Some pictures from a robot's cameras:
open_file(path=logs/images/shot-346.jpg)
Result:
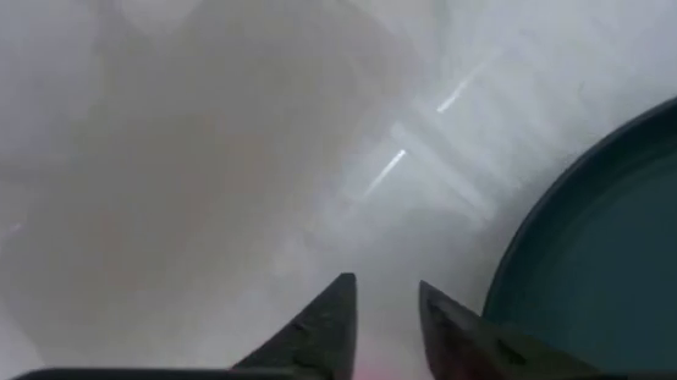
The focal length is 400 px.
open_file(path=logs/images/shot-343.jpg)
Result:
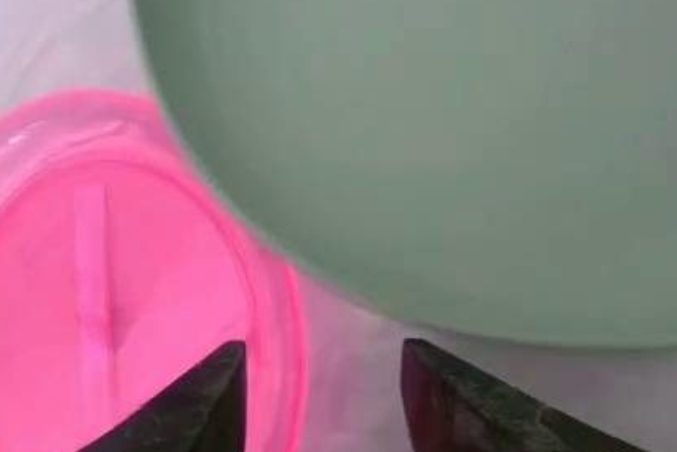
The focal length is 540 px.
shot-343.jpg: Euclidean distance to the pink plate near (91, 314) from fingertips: 9.3 centimetres
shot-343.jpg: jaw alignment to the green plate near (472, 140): right by 3.8 centimetres, then up by 4.2 centimetres
